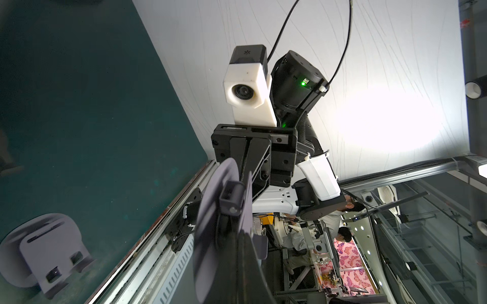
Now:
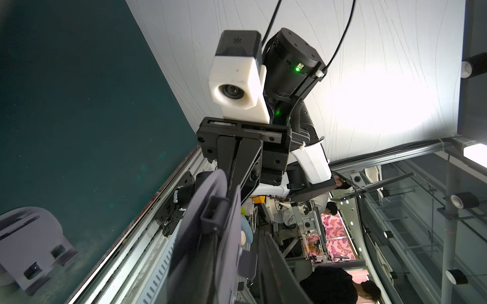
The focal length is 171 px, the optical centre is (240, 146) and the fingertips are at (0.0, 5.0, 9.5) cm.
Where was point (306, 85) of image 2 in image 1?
[310, 99]
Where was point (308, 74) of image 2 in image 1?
[313, 89]
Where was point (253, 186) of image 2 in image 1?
[263, 186]
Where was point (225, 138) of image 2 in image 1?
[237, 139]
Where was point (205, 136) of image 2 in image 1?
[218, 139]
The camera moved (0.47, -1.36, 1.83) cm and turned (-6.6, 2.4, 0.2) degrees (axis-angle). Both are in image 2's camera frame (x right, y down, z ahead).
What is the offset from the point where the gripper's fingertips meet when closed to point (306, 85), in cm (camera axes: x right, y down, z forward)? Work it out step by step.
In image 1: (310, 99)
Lens distortion: small
With the camera's turn undone = (310, 99) rotated by (6.6, -2.4, -0.2) degrees = (304, 78)
Disparity in y = 78 - 85 = -7 px, too small to triangulate
Depth by eye ≈ 20.9 cm
Right of the camera ≈ 8.1 cm
Down from the camera ≈ -7.0 cm
Offset = (right, down, depth) - fingertips = (8.1, -7.0, 20.9) - (0.0, 5.0, 9.5) = (8.1, -12.0, 11.4) cm
Between the fingers? no
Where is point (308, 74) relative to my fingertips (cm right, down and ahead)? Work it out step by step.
In image 1: (313, 89)
Lens distortion: small
With the camera's turn undone = (313, 89) rotated by (6.6, -2.4, -0.2) degrees = (308, 67)
Disparity in y = 67 - 74 = -7 px, too small to triangulate
Depth by eye ≈ 20.3 cm
Right of the camera ≈ 8.1 cm
Down from the camera ≈ -8.1 cm
Offset = (right, down, depth) - fingertips = (8.1, -8.1, 20.3) - (0.0, 5.0, 9.5) = (8.1, -13.1, 10.8) cm
Between the fingers? no
